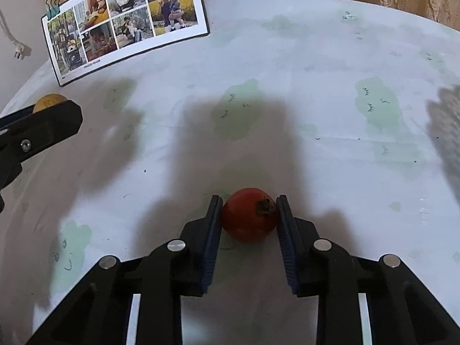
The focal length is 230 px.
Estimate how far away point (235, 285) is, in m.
0.105
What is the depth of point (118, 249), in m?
0.122
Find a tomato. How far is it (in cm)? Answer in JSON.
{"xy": [250, 214], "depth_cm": 10.5}
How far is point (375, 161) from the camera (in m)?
0.140
